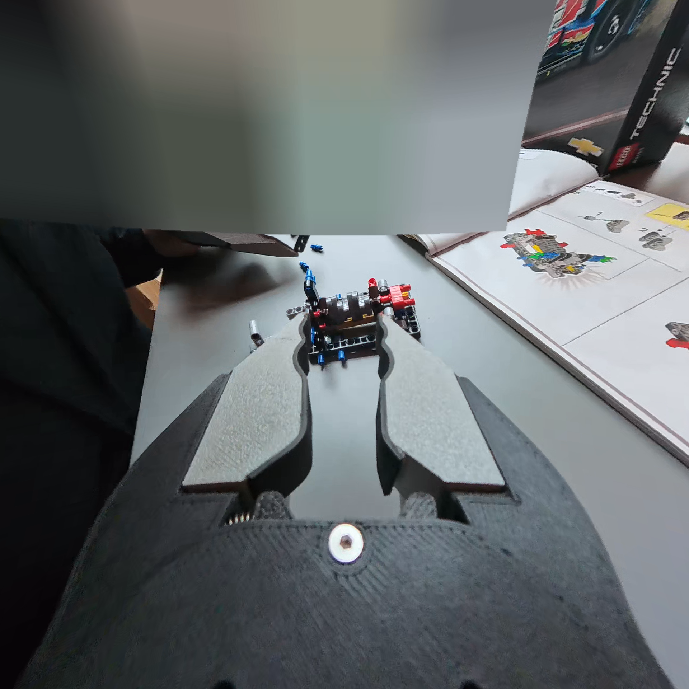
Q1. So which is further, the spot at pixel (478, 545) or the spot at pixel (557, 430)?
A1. The spot at pixel (557, 430) is further away.

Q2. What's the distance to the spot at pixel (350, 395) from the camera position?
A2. About 20.0 cm.

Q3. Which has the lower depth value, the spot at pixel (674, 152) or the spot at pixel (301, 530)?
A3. The spot at pixel (301, 530) is nearer.

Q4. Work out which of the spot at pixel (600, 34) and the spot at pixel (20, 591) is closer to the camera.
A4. The spot at pixel (20, 591).

